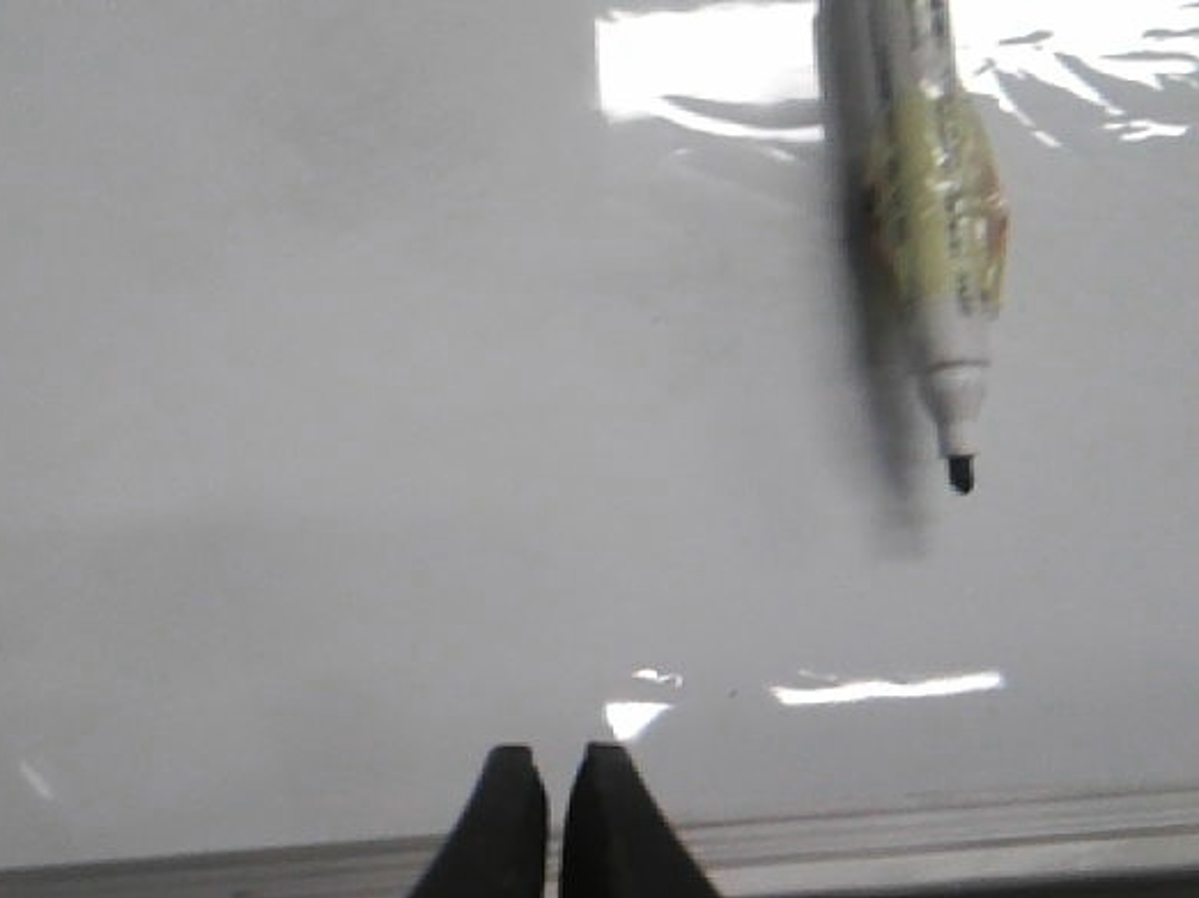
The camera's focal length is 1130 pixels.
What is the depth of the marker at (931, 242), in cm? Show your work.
Real span ≈ 2.6 cm
Edges: (887, 254), (1007, 223)
Apparent span = sqrt((1007 - 887)^2 + (254 - 223)^2) = 124 px
Distance from the camera = focal length * real span / apparent span = 1130 * 2.6 / 124 = 23.7 cm
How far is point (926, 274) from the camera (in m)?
0.225
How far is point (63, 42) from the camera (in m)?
0.251
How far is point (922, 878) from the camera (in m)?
0.224
